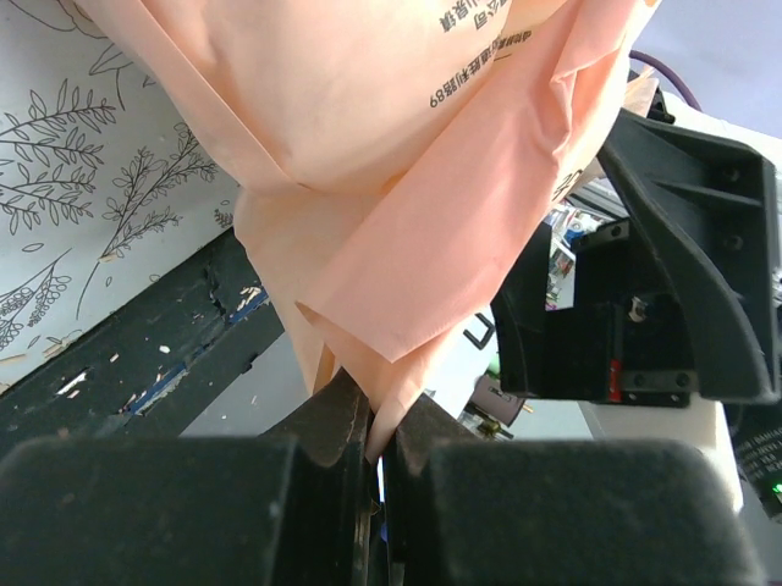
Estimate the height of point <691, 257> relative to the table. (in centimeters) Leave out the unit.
17.0
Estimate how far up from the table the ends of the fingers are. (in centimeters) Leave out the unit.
9.9
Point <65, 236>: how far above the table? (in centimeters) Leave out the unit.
0.0
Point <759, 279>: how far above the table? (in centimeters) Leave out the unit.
19.5
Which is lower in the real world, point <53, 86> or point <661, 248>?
point <53, 86>
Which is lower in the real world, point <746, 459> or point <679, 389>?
point <679, 389>
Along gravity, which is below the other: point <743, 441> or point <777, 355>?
point <777, 355>
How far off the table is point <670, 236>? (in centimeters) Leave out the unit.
16.0
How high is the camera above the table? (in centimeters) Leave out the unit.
12.8
